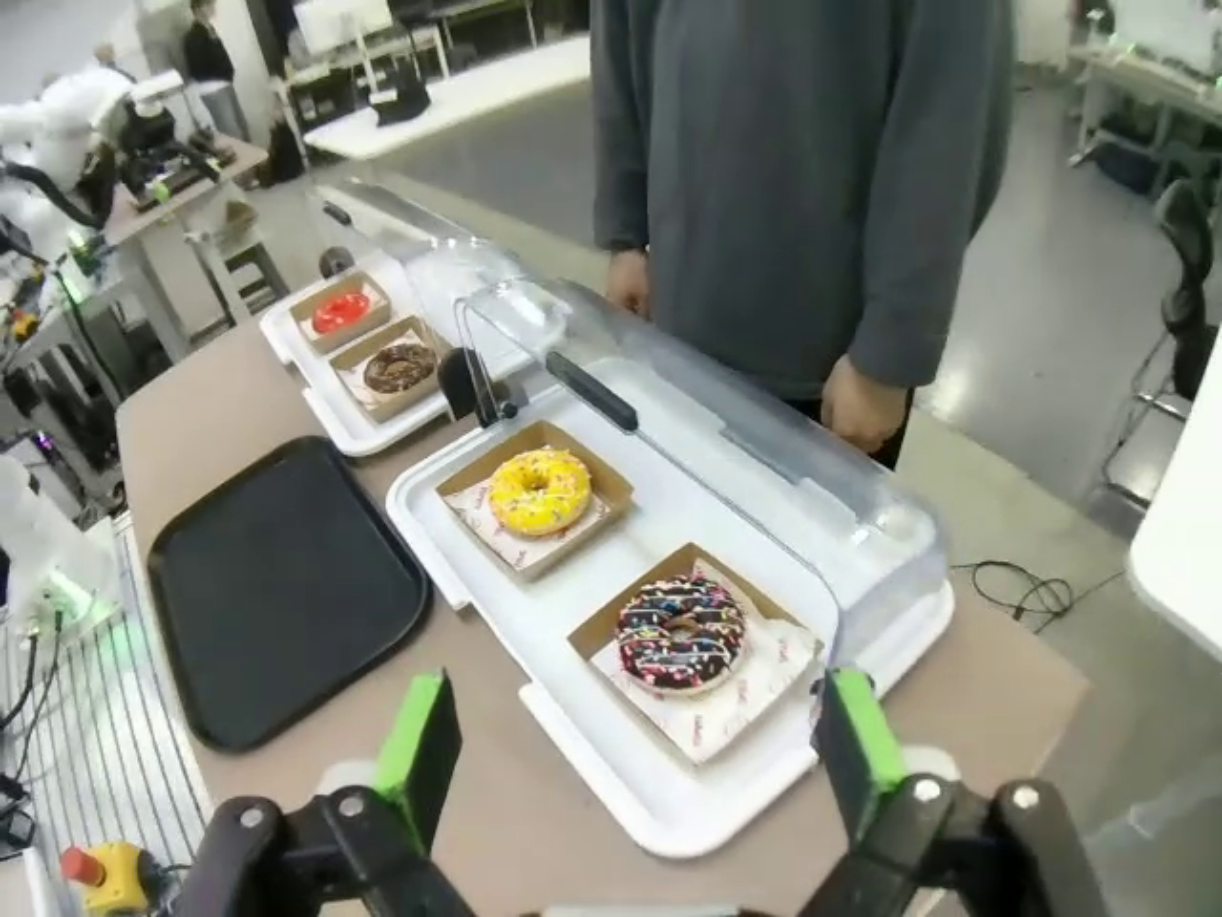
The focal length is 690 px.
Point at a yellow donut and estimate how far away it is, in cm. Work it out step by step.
Position in the image: (541, 488)
Edges: (491, 505), (589, 480)
Span in pixels = √((589 − 491)² + (505 − 480)²) = 101 px
True span ≈ 8.9 cm
Distance = focal length × true span ÷ span in pixels = 690 × 8.9 ÷ 101 = 60.8 cm
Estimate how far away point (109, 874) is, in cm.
48.3
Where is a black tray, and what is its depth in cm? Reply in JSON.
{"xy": [287, 583], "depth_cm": 61.8}
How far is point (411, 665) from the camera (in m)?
0.538
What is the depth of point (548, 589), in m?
0.563
